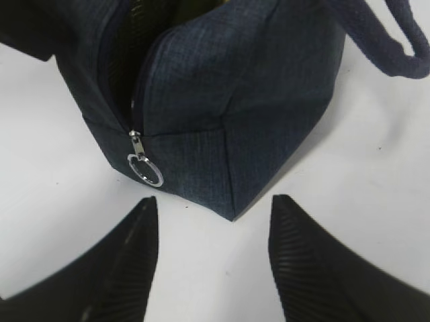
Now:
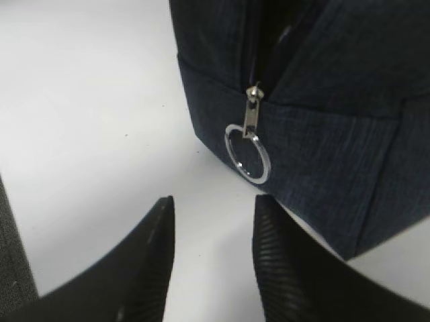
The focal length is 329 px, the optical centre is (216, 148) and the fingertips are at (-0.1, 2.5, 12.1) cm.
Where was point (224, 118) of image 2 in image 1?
[124, 151]
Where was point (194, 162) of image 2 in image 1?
[117, 187]
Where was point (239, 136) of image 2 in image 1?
[137, 160]
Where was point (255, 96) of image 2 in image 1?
[135, 135]
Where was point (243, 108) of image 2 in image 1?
[131, 143]
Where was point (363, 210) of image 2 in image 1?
[227, 185]
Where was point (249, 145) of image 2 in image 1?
[145, 164]
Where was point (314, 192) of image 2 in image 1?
[194, 182]
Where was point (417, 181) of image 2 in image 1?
[250, 160]
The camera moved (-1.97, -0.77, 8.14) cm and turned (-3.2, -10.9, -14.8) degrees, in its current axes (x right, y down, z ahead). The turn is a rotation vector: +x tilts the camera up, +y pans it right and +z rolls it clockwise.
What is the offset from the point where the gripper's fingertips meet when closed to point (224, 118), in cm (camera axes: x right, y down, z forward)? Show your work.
Same point in image 1: (124, 151)
Lens distortion: small
With the camera's turn undone = (124, 151) rotated by (3.2, 10.9, 14.8) degrees = (193, 118)
Disparity in x = 193 - 224 = -31 px
Pixels from centre = 193 - 216 = -23 px
Depth = (focal length * move right - pixels from centre * move ahead) / disparity = (329 * (-1.97) - (-23) * 8.14) / (-31) = (-648.13 - (-187.22)) / (-31) = -460.91 / (-31) = 14.9 cm
Right of the camera = (x - centre x) * depth / focal length = (224 - 216) * 14.9 / 329 = 0.4 cm
Down from the camera = (y - centre y) * depth / focal length = (118 - 148) * 14.9 / 329 = -1.4 cm
Offset = (right, down, depth) - fingertips = (0.4, -1.4, 14.9) - (-0.1, 2.5, 12.1) = (0.5, -3.9, 2.8) cm
Between the fingers? no
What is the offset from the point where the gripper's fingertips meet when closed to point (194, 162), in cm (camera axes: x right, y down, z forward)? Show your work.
Same point in image 1: (117, 187)
Lens distortion: small
With the camera's turn undone = (117, 187) rotated by (3.2, 10.9, 14.8) degrees = (178, 150)
Disparity in x = 178 - 194 = -16 px
Pixels from centre = 178 - 216 = -38 px
Depth = (focal length * move right - pixels from centre * move ahead) / disparity = (329 * (-1.97) - (-38) * 8.14) / (-16) = (-648.13 - (-309.32)) / (-16) = -338.81 / (-16) = 21.2 cm
Right of the camera = (x - centre x) * depth / focal length = (194 - 216) * 21.2 / 329 = -1.4 cm
Down from the camera = (y - centre y) * depth / focal length = (162 - 148) * 21.2 / 329 = 0.9 cm
Offset = (right, down, depth) - fingertips = (-1.4, 0.9, 21.2) - (-0.1, 2.5, 12.1) = (-1.3, -1.6, 9.1) cm
Between the fingers? no
